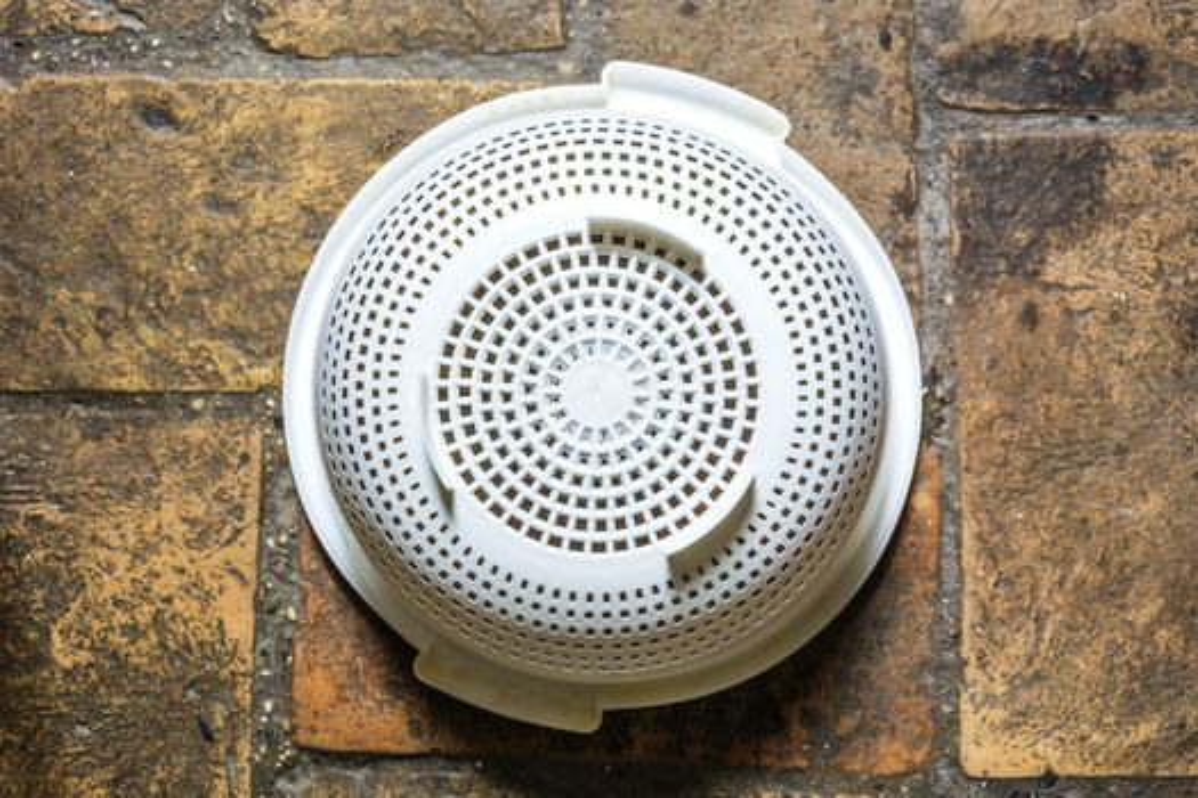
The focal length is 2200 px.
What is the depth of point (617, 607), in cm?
87.1
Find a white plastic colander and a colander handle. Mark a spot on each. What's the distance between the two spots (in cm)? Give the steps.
White plastic colander: pixel (601, 397), depth ≈ 85.3 cm
Colander handle: pixel (505, 689), depth ≈ 93.8 cm
Offset across the image ≈ 13.1 cm
Depth offset = 93.8 − 85.3 = 8.5 cm
Distance = √(offset across the image² + depth offset²) = √(13.1² + 8.5²) = 15.6 cm
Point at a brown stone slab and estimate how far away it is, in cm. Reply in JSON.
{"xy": [731, 726], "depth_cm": 95.7}
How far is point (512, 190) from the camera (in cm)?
86.9
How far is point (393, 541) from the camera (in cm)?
88.3
